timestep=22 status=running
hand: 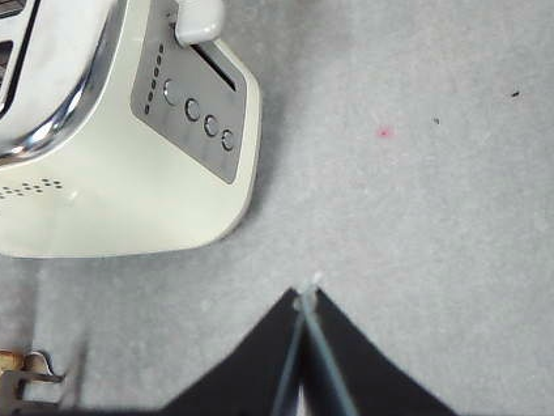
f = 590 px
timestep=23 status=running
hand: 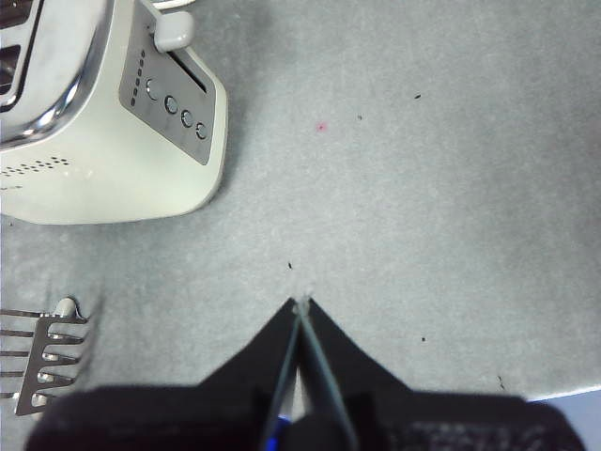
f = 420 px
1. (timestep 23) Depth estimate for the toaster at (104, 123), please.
Roughly 0.269 meters from the viewpoint.
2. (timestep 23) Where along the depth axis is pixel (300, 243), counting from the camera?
It's 0.371 meters away.
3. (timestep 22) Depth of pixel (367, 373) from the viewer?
I'd say 0.092 meters.
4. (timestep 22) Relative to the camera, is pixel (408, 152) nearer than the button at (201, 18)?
No.
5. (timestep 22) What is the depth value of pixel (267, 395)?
Around 0.085 meters.
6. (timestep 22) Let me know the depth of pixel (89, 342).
Its depth is about 0.456 meters.
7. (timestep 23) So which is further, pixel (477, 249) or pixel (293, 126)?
Probably pixel (293, 126).
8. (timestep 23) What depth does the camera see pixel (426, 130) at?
Somewhere near 0.362 meters.
